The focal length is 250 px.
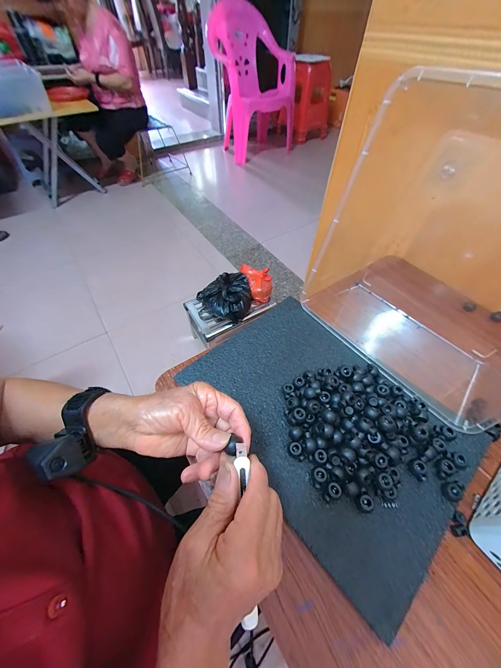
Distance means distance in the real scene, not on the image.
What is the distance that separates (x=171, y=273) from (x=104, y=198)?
2.211ft

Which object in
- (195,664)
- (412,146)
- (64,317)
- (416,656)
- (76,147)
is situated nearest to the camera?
(195,664)

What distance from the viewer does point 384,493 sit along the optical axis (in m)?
0.265

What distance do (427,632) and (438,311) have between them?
0.437 metres

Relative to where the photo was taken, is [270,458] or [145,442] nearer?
[145,442]

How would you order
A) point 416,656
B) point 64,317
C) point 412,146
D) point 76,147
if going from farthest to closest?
point 76,147 > point 64,317 > point 412,146 > point 416,656

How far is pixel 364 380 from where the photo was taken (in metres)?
0.330

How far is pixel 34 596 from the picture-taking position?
18.3cm

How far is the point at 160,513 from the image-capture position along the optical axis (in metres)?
0.306

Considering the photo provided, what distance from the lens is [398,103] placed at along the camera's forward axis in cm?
43.3

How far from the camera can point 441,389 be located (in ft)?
1.362

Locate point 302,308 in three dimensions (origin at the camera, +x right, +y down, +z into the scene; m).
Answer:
(0.092, -0.045, 0.432)

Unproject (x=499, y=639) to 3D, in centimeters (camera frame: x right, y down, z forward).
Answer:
(21.9, 26.9, 21.6)

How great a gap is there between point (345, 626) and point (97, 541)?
0.801ft

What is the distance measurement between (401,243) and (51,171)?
2262mm

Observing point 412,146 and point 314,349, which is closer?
point 314,349

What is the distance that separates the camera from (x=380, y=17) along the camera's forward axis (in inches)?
15.89

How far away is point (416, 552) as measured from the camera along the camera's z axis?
0.244 m

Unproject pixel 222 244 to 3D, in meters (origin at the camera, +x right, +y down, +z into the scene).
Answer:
(-0.166, -0.536, 1.467)

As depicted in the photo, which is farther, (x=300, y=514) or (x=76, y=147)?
(x=76, y=147)

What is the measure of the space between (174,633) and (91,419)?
0.176 m

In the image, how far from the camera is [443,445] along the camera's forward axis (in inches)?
11.49

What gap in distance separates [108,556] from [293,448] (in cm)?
21.1
